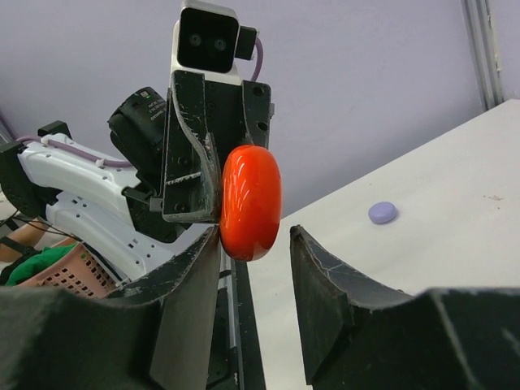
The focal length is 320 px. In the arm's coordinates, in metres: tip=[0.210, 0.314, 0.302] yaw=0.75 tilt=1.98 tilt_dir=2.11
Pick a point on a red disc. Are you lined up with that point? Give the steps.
Red disc: pixel (252, 180)
Where the gripper would land, going straight down: (256, 231)
Gap right in the picture ≈ 0.014 m
Gap up in the picture ≈ -0.019 m, ignoring height (the point only appears above the landing spot because of the viewpoint)
Picture right, in the arm's axes = (cos(yaw), sin(yaw)) = (cos(0.75), sin(0.75)) = (0.732, 0.682)
Picture up, in the arm's axes = (-sin(yaw), cos(yaw)) = (-0.682, 0.732)
Move = gap right * picture right + gap up * picture up = 0.014 * (0.732, 0.682) + (-0.019) * (-0.682, 0.732) = (0.023, -0.004) m
Target = tip + move = (0.210, 0.314) + (0.023, -0.004) = (0.233, 0.310) m
Length of the move = sqrt(0.023^2 + (-0.004)^2) = 0.023 m
Lined up (within 0.02 m)? 0.023 >= 0.02, so no
